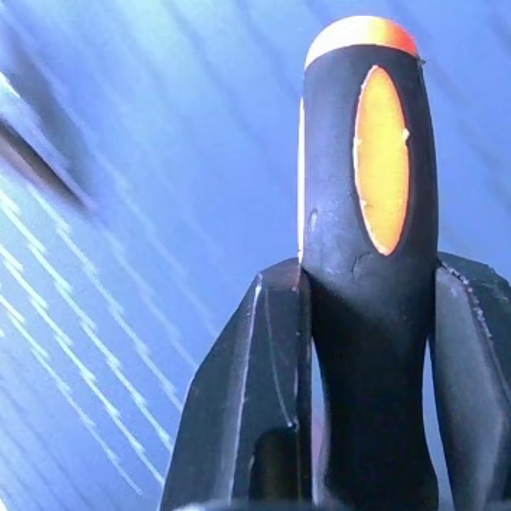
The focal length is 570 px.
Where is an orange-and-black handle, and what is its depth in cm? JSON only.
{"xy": [367, 152], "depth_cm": 9.3}
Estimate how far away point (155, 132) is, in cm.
25.9
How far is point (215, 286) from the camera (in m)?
0.274
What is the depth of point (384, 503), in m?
0.089
